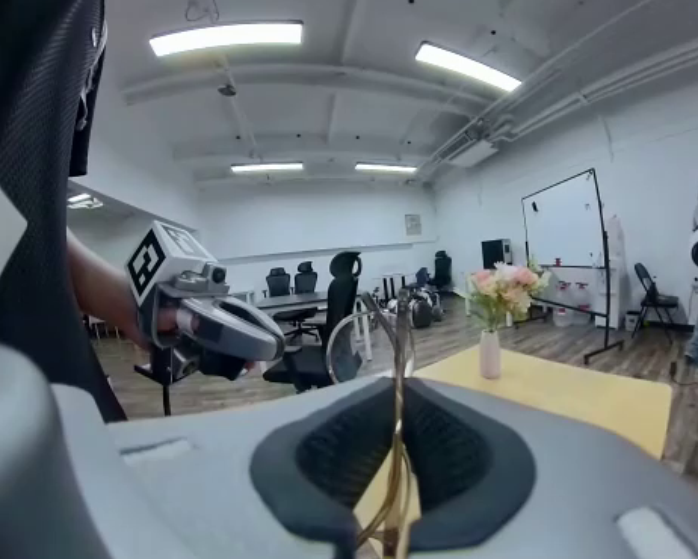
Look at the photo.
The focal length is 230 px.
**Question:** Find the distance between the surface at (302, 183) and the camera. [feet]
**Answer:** 17 feet

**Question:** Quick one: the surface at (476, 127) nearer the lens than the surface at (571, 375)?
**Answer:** Nope

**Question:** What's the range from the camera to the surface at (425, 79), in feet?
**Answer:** 8 feet

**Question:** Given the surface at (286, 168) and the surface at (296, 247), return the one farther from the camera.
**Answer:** The surface at (296, 247)

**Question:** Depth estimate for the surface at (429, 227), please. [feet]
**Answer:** 18 feet

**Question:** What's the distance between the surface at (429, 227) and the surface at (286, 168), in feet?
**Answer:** 12 feet

